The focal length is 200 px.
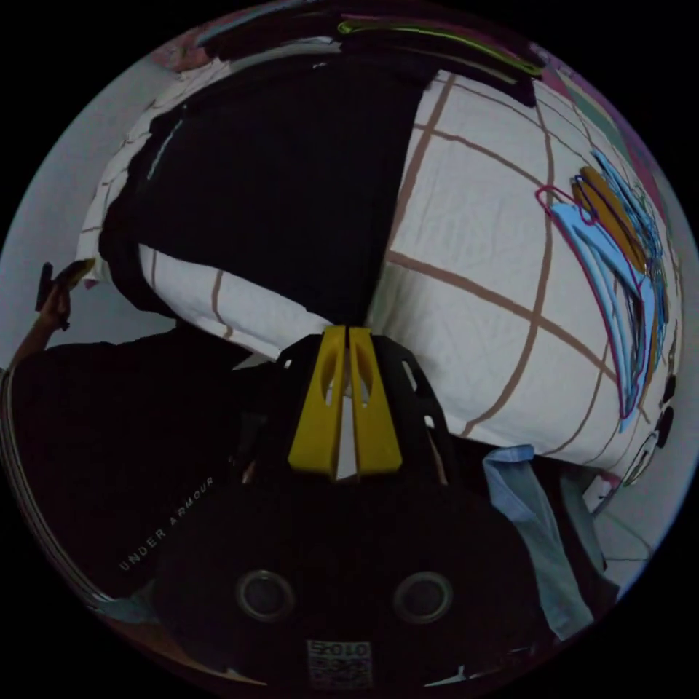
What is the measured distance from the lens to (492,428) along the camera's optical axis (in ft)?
0.846

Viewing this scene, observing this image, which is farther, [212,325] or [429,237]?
[212,325]

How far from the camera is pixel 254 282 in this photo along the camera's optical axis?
0.239m

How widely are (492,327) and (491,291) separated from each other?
41 mm

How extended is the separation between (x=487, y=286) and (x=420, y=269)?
81 millimetres

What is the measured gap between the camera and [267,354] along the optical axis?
30.5 cm

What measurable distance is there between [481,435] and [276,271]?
1.273 ft

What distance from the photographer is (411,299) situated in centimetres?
21.0

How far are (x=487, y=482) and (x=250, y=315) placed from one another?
17.90 inches

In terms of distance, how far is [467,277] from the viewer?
194 mm

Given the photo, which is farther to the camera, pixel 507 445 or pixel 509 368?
pixel 507 445

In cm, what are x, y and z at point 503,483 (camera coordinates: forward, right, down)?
(22.9, 25.1, 20.4)

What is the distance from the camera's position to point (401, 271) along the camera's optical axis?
0.207 meters

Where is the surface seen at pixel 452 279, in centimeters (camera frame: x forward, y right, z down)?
(19.8, 11.6, -8.3)

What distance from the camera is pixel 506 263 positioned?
182 mm

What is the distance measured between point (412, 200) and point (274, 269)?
185mm

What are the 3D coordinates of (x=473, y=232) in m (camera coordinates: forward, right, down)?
(0.184, 0.147, -0.142)

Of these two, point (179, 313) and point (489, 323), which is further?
point (179, 313)

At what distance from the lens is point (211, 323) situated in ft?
1.003

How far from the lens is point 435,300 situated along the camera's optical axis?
8.05 inches

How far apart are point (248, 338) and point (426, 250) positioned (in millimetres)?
278
